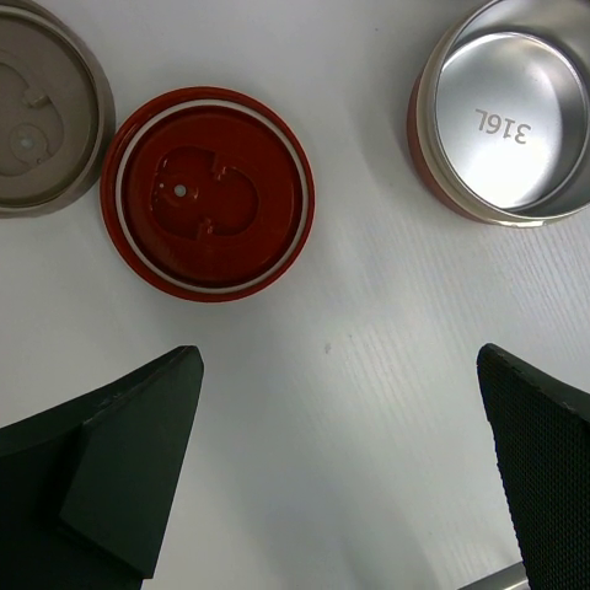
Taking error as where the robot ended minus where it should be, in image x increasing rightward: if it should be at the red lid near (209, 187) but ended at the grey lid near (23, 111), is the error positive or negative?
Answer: Negative
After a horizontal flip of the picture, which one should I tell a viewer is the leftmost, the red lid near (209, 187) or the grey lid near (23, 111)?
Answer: The red lid
